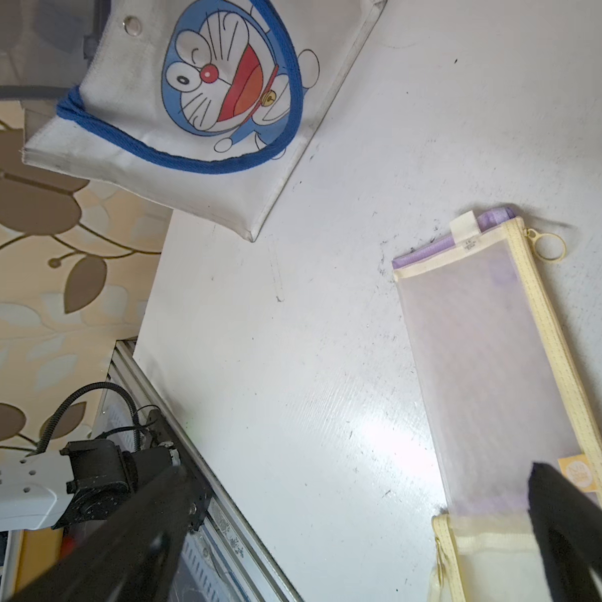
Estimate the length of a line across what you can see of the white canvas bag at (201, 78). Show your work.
Actual span ≈ 22.2 cm
Endpoints: (106, 25), (310, 140)
Apparent span = √((310 - 106)² + (140 - 25)²) = 234 px
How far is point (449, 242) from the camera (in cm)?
30.7
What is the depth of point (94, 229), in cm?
62.0
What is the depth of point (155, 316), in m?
0.64
